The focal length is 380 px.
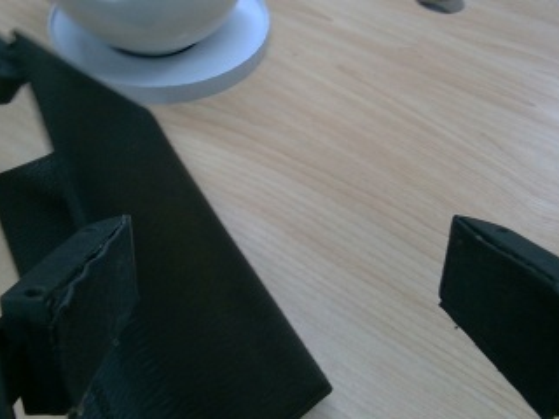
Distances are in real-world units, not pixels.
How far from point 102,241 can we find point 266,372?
114 mm

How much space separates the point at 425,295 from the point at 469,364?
0.037 meters

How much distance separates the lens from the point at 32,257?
182mm

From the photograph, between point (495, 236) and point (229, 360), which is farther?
point (229, 360)

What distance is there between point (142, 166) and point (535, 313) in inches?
7.43

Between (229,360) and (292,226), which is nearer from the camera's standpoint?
(229,360)

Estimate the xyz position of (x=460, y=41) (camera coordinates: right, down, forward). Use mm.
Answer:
(156, -146, 337)

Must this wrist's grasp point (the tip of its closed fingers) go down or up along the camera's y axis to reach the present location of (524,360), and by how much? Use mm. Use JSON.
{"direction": "down", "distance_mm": 20}

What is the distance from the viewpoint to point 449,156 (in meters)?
0.261

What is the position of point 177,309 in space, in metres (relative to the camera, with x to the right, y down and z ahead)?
(-0.047, 0.046, 0.170)

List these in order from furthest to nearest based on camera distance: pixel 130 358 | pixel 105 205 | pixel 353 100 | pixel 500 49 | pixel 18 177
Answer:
pixel 500 49, pixel 353 100, pixel 18 177, pixel 105 205, pixel 130 358

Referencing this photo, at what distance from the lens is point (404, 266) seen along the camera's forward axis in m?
0.213

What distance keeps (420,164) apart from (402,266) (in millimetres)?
77

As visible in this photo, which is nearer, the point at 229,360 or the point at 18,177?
the point at 229,360

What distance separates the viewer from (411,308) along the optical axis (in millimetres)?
200

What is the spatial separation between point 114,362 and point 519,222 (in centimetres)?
23.7

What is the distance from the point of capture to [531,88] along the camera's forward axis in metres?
0.311

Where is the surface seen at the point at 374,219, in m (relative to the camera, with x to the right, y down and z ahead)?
(0.055, 0.006, 0.227)

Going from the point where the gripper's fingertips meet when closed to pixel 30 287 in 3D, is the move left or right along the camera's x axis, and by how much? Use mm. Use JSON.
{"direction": "left", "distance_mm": 42}

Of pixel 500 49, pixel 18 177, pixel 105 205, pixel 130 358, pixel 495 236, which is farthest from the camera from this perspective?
pixel 500 49

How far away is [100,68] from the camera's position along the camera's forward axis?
0.825ft

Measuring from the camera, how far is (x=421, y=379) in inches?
7.15

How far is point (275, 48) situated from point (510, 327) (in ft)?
0.924

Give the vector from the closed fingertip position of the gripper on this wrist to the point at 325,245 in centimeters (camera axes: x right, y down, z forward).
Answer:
(2.4, 1.4, 10.1)

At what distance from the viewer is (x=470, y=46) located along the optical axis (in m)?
0.334

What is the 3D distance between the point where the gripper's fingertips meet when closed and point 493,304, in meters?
0.055

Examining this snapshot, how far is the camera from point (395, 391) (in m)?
0.177
